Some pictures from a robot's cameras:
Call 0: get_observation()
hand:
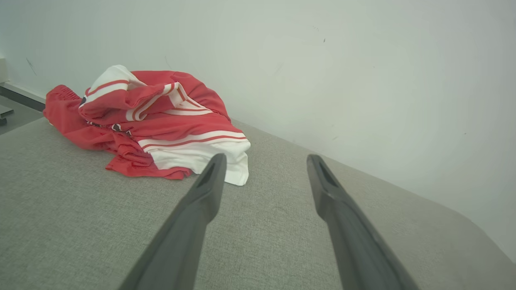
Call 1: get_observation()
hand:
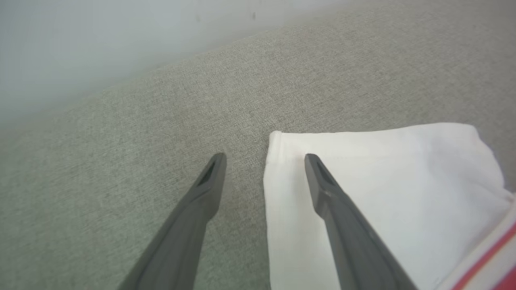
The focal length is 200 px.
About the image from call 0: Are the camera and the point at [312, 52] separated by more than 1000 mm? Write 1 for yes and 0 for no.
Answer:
0
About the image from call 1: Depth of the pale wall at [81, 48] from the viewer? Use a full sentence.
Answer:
Looking through the camera, the pale wall at [81, 48] is about 227 mm away.
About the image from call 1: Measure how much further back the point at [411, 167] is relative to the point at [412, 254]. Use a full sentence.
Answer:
The distance from the camera to the point at [411, 167] exceeds that to the point at [412, 254] by 24 mm.
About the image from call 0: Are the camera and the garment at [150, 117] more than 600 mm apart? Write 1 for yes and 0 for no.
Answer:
0
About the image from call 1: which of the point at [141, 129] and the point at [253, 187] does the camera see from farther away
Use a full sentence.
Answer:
Between the point at [141, 129] and the point at [253, 187], the greater distance from the camera belongs to the point at [141, 129].
